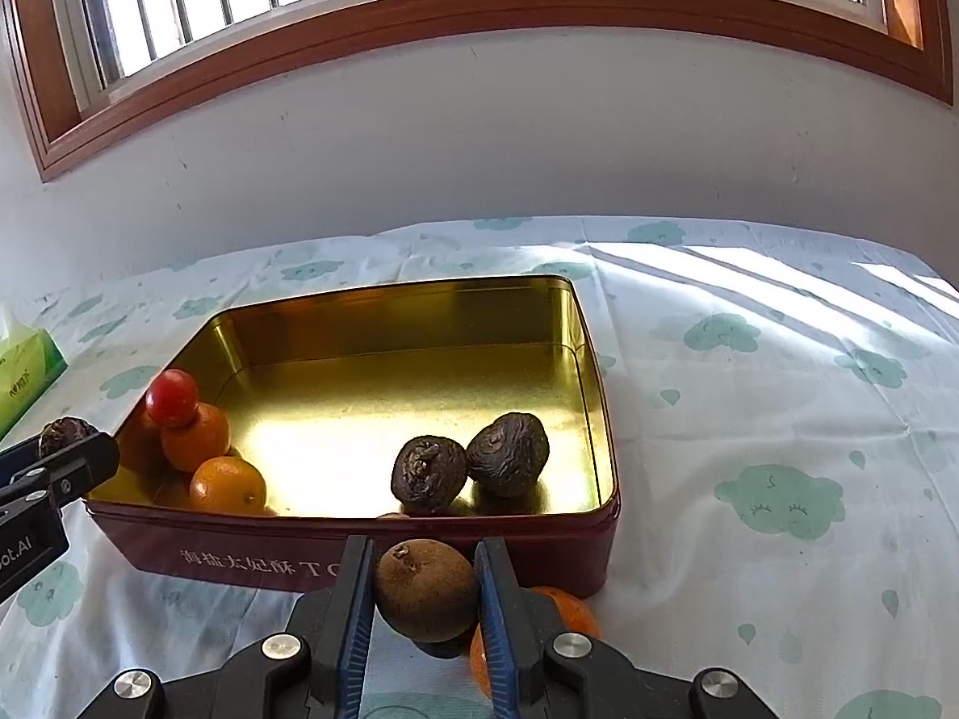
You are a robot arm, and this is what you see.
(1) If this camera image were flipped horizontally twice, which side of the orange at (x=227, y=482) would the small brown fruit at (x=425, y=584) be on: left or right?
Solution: Right
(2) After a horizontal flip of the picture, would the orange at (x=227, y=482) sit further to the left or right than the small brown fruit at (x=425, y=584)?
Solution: Right
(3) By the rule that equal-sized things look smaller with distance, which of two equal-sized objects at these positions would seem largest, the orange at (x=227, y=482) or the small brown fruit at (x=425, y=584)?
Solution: The small brown fruit
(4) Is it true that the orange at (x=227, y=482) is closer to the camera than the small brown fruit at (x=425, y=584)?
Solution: No
